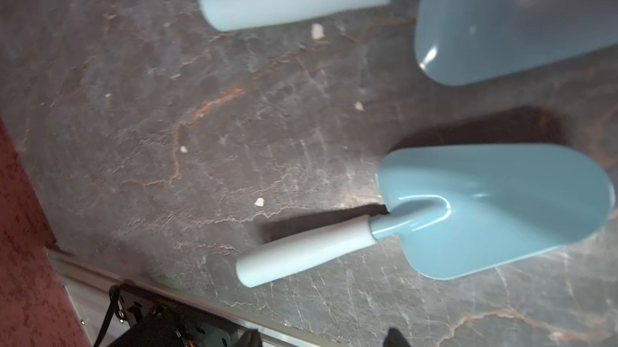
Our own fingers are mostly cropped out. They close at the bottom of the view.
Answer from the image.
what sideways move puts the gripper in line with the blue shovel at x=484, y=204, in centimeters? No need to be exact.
About 8 centimeters right, I think.
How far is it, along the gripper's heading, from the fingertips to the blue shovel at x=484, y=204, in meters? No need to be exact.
0.06 meters forward.
